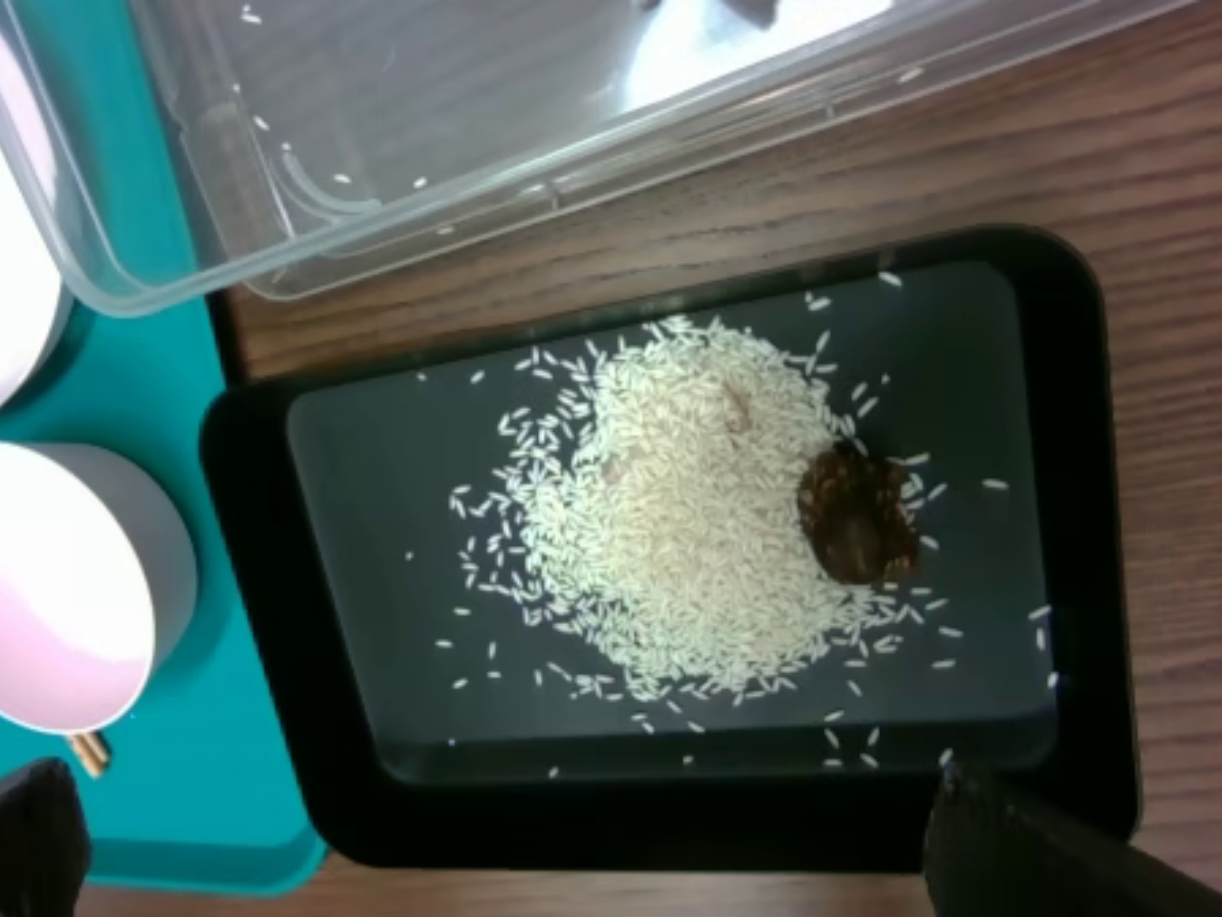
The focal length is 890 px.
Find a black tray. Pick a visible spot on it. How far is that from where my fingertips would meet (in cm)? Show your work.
Where the fingertips would meet: pixel (499, 810), depth ~ 9.5 cm
Black tray: pixel (428, 757), depth ~ 35.8 cm
Forward = object depth - fingertip depth = 35.8 - 9.5 = 26.3 cm
Right of the fingertips ~ -2.9 cm
Down from the fingertips ~ 7.5 cm
Total distance = sqrt(forward**2 + right**2 + down**2) = sqrt(26.3**2 + (-2.9)**2 + 7.5**2) = 27.5 cm
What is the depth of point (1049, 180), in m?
0.243
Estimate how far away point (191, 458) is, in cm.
35.4
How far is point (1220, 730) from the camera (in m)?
0.268
